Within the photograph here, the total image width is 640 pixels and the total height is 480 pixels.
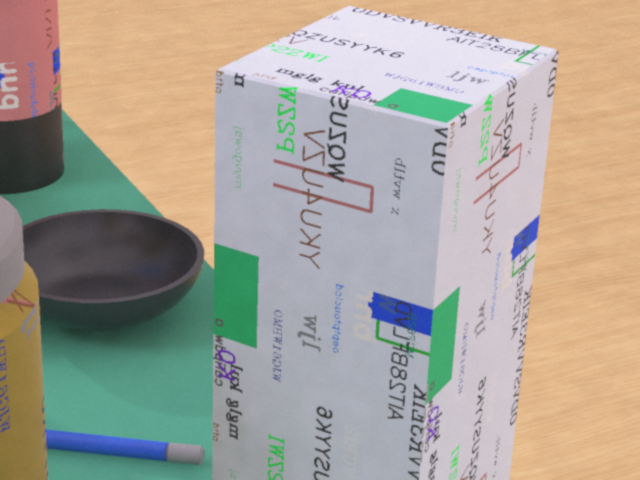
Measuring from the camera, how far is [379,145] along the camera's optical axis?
348 millimetres

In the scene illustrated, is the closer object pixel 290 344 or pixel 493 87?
pixel 493 87

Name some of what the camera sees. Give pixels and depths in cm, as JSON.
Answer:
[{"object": "bowl", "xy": [110, 267], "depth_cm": 66.8}]

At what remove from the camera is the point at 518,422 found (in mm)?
2013

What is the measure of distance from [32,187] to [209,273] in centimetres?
12.8

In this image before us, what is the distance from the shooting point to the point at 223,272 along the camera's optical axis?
15.25 inches

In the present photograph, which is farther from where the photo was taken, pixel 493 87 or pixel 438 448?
pixel 438 448

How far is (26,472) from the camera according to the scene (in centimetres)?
38.8

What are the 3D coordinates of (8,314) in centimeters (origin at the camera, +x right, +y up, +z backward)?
(-7.8, -1.9, -36.9)

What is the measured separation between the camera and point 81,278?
660mm

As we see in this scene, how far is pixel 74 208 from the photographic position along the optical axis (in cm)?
73.6

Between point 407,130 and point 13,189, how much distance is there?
44.2cm

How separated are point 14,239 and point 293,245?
0.070m

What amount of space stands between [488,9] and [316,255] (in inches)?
135.42

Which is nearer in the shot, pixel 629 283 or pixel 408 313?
pixel 408 313

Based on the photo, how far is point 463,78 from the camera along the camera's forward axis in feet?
1.196

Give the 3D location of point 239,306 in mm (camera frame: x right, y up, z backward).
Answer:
(-21, -18, -389)

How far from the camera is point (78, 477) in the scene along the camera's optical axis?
0.531 meters
